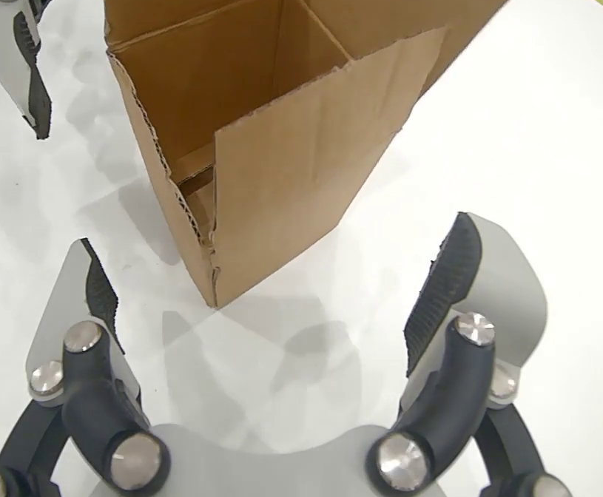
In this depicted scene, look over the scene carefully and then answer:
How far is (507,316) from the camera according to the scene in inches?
3.06

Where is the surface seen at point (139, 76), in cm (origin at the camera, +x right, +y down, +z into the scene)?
(-6.4, -6.4, 12.8)

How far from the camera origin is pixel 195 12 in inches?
4.69

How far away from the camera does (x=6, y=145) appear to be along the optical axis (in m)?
0.185

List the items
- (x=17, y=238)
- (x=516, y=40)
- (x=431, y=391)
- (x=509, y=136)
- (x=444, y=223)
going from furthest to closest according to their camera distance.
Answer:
(x=516, y=40) → (x=509, y=136) → (x=444, y=223) → (x=17, y=238) → (x=431, y=391)

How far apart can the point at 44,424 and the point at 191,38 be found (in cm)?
12.8

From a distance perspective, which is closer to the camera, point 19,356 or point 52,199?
point 19,356

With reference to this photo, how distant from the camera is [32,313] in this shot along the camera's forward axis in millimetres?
162

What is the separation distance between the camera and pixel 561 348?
0.654 ft

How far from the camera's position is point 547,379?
193 millimetres

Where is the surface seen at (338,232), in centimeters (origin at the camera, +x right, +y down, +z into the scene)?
(1.8, -0.5, 20.0)

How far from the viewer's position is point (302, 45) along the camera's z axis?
14.5 centimetres

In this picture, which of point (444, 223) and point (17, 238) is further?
point (444, 223)

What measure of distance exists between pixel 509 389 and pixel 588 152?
0.828ft

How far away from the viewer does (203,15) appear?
122 millimetres

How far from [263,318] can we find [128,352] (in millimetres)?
62
